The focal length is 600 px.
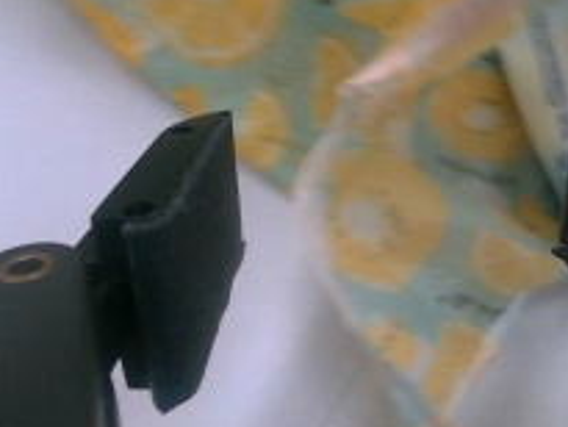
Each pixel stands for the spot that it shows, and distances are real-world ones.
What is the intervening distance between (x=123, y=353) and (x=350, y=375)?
11.3cm

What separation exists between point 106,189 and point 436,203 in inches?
4.33

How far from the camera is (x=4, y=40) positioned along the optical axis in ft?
0.738

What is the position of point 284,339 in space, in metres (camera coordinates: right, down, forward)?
(0.001, 0.039, 0.190)

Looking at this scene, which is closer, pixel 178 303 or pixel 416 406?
pixel 178 303

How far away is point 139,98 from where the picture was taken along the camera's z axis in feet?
0.717

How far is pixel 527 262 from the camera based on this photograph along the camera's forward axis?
19.8 centimetres

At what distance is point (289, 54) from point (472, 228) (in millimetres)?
91

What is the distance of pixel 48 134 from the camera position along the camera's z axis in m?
0.212

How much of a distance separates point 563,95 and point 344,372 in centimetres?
12.5

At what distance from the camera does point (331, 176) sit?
0.669 feet

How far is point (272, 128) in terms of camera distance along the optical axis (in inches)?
8.54

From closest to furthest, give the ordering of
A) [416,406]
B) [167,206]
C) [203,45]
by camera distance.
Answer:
1. [167,206]
2. [416,406]
3. [203,45]

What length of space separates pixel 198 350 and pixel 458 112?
0.158m

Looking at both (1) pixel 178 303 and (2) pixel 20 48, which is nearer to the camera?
(1) pixel 178 303

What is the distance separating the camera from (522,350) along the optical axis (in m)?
0.191

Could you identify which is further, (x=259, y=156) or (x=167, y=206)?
(x=259, y=156)

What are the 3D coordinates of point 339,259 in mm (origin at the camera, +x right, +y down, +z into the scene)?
(19, 15, 196)

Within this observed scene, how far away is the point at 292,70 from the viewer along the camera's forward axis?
222 millimetres

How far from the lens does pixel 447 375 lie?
7.14 inches

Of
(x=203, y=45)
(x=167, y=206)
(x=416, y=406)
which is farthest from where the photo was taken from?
(x=203, y=45)

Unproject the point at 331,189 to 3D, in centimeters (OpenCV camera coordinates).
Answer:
(1.6, -0.8, 20.3)

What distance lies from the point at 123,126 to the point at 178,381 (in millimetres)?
142
